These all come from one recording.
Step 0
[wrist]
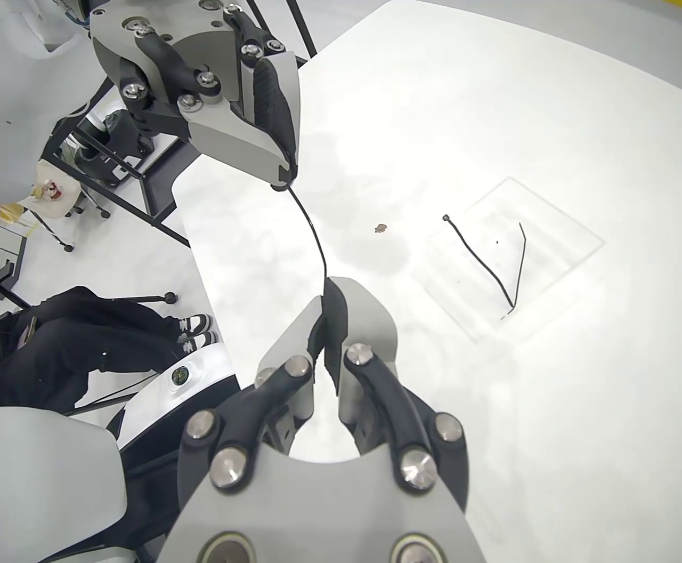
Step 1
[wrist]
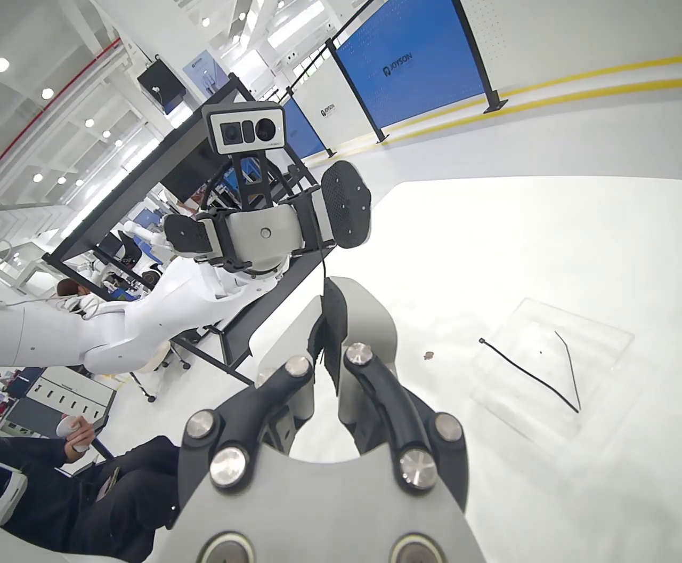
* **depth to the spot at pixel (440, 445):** 63 mm
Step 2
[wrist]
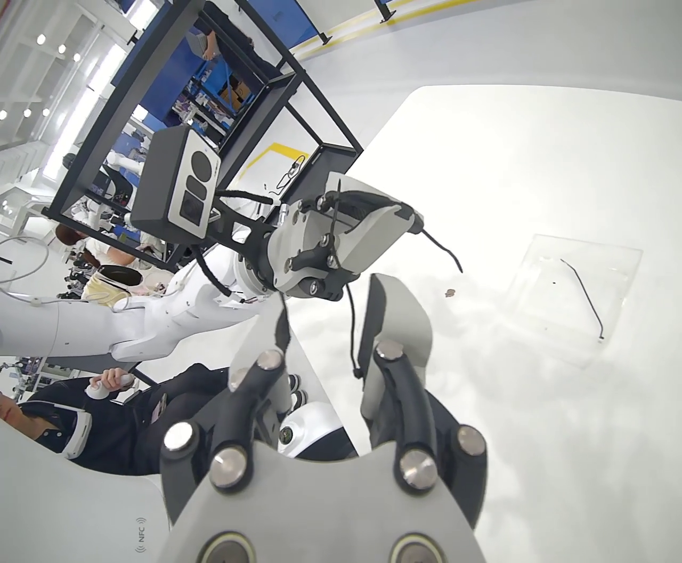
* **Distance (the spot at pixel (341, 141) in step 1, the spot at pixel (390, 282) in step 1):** 3808 mm
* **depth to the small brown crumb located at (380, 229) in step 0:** 302 mm
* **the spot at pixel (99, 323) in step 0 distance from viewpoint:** 774 mm
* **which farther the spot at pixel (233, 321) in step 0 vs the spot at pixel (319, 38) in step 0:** the spot at pixel (319, 38) in step 0
